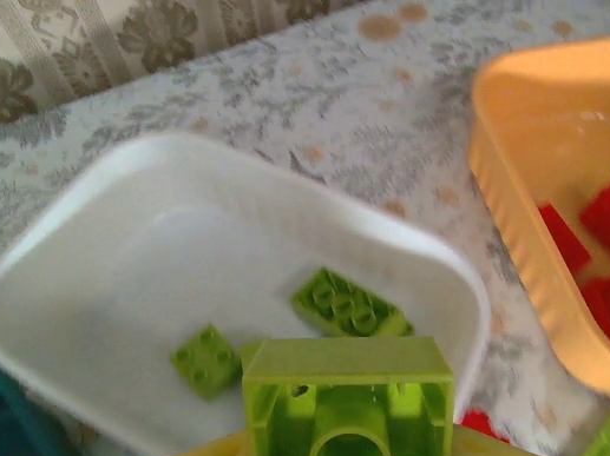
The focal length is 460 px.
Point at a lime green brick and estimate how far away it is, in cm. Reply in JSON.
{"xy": [207, 362], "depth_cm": 25.9}
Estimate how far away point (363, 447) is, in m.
0.079
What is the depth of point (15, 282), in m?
0.243
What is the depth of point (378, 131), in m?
0.370
